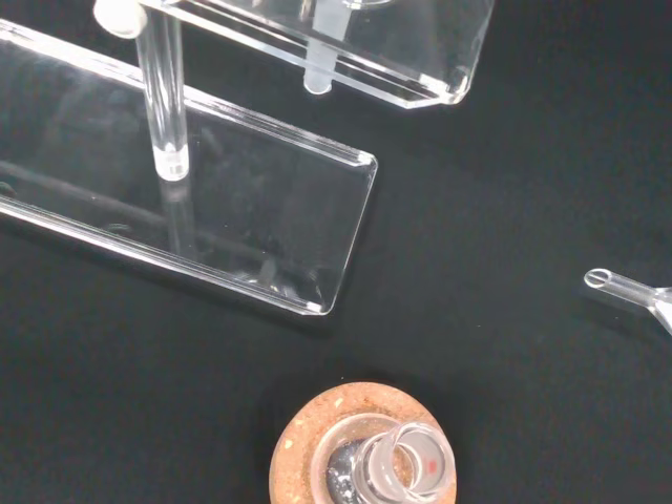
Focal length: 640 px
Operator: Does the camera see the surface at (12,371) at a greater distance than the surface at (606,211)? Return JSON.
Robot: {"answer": false}
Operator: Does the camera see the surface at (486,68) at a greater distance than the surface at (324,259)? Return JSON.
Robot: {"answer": true}
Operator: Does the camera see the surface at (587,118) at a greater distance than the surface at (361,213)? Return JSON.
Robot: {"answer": true}
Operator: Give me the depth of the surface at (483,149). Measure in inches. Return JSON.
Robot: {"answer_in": 14.6}
